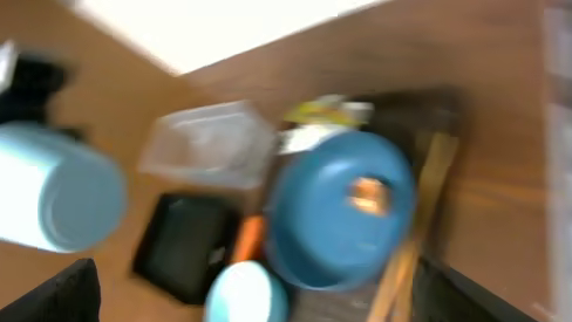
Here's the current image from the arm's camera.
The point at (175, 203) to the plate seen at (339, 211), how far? 455 mm.
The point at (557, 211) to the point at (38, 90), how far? 472 mm.
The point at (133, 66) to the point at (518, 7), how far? 973 mm.
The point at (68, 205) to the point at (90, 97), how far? 958 mm.
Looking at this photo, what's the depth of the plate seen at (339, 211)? 514 mm.
